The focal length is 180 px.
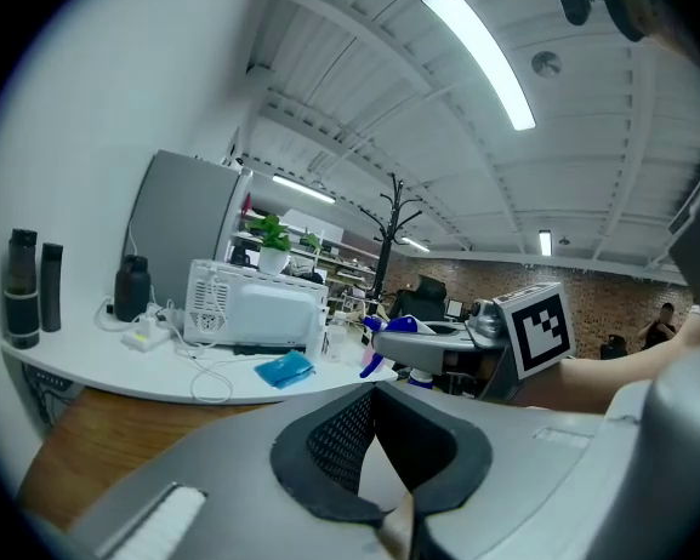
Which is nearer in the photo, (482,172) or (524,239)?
(482,172)

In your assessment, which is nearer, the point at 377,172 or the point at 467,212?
the point at 377,172

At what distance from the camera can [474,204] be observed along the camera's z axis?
2562 millimetres

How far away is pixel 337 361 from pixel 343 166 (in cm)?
296.0

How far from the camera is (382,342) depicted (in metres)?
0.171

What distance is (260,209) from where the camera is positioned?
4.128m

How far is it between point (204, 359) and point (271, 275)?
0.312 m

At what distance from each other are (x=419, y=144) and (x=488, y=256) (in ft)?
10.533

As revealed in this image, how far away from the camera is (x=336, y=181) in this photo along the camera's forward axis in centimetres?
319.6

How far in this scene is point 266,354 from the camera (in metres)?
0.535

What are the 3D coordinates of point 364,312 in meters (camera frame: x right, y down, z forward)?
(0.078, 0.174, 0.975)

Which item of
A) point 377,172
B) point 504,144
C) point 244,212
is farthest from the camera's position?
point 377,172

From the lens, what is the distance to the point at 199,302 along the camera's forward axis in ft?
1.447

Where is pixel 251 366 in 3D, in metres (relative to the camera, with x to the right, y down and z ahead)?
(-0.273, 0.236, 0.448)

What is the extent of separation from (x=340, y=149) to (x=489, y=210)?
2.597 meters

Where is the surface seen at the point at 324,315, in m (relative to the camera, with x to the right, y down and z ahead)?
(-0.082, 0.114, 0.573)

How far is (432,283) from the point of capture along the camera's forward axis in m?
1.259

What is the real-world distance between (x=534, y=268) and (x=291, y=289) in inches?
190.52

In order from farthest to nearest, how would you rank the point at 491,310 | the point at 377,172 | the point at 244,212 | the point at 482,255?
1. the point at 482,255
2. the point at 377,172
3. the point at 244,212
4. the point at 491,310

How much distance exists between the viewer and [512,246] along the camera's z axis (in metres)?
3.279

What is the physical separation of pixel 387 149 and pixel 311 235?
2.221 meters

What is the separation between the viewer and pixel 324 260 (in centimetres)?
364.3

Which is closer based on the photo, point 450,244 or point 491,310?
point 491,310
